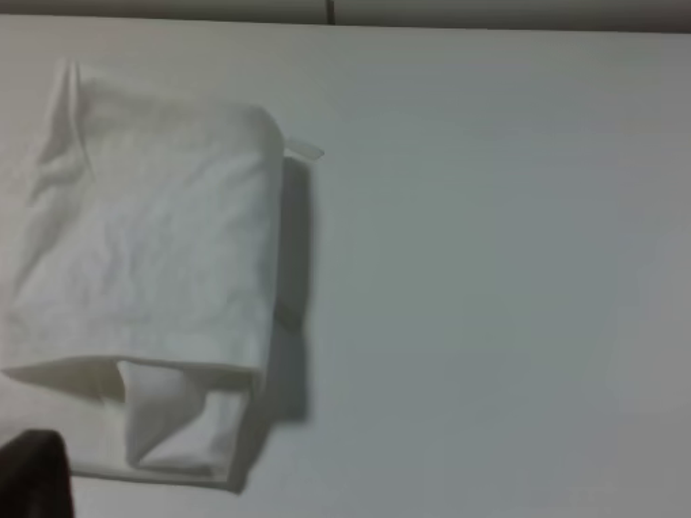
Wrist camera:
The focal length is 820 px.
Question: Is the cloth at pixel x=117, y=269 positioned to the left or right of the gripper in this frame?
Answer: left

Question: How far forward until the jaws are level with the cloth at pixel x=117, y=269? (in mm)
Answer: 316

